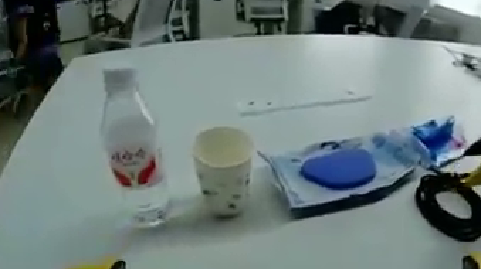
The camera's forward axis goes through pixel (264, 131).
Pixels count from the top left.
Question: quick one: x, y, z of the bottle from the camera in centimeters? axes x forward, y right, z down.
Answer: (23.5, -13.5, -0.9)

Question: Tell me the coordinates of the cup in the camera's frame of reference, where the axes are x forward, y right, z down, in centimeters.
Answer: (33.6, -7.1, 1.7)

